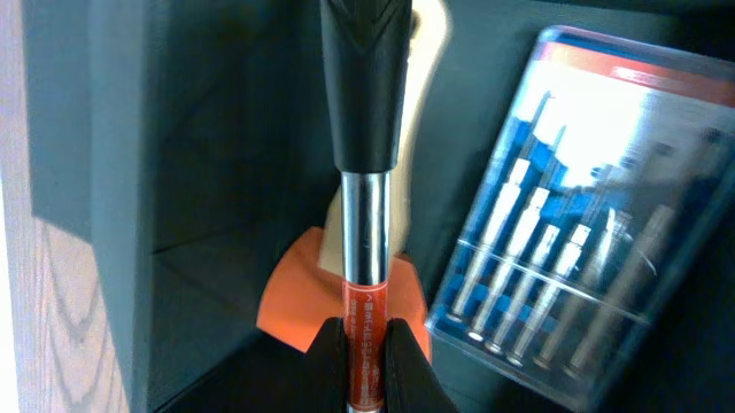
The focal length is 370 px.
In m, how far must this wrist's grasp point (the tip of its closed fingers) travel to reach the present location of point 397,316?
0.07

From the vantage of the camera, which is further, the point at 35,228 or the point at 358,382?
the point at 35,228

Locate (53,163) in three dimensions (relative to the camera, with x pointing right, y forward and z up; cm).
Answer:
(-23.6, 27.5, 3.3)

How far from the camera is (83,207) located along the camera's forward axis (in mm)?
270

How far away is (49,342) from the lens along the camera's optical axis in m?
0.32

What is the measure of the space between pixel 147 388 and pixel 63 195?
206mm

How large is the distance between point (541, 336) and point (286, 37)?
0.557 ft

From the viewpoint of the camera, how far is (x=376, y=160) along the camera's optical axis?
71mm

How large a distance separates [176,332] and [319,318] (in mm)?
64

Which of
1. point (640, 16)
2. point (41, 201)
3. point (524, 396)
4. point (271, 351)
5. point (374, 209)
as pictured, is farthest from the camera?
point (41, 201)

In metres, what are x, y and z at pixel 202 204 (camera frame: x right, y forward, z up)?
(-0.069, 0.153, 0.001)

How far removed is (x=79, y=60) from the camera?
244 millimetres

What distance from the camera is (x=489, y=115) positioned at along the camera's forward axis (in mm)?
150

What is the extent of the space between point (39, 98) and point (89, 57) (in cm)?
6.5

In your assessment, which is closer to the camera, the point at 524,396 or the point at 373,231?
the point at 373,231

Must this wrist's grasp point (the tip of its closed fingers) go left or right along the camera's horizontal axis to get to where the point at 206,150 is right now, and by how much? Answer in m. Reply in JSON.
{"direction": "left", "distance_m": 0.064}

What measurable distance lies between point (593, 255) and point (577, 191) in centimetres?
2.6

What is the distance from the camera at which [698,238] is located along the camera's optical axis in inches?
5.07

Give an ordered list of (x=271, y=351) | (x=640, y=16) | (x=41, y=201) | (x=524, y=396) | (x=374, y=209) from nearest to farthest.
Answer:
(x=374, y=209) → (x=640, y=16) → (x=524, y=396) → (x=271, y=351) → (x=41, y=201)

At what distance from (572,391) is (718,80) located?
0.13 m

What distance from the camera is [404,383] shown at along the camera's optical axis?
62 millimetres

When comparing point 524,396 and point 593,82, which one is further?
point 524,396

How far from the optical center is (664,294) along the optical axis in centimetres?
13.5

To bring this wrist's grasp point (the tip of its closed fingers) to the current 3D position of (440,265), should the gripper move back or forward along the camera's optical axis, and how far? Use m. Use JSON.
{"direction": "forward", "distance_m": 0.073}

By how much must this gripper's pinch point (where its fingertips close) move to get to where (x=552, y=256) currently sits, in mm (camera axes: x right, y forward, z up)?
(74, 53, 14)

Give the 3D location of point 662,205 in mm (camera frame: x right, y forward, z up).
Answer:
(104, 132, 0)

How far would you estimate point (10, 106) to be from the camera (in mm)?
284
